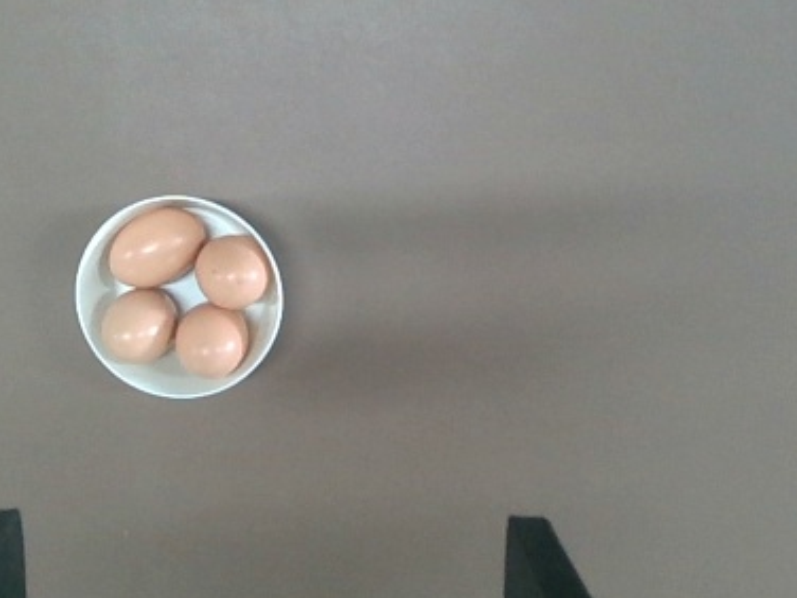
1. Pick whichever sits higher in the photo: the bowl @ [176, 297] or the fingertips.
the bowl @ [176, 297]
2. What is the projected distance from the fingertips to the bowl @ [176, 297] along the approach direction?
around 33.6 centimetres
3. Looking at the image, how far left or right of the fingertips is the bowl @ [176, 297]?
7.7 centimetres left
